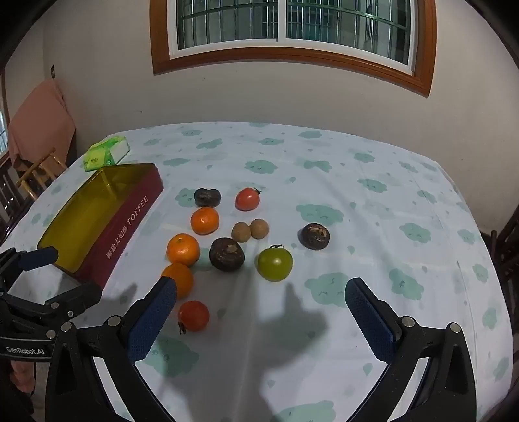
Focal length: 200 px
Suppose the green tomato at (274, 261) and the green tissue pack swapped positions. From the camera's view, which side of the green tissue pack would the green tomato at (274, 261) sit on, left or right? left
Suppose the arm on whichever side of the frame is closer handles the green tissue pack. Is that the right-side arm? no
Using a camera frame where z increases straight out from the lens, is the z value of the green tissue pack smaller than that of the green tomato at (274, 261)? no
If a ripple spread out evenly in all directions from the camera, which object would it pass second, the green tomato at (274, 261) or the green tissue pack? the green tissue pack
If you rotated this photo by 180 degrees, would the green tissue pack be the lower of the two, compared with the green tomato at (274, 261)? yes
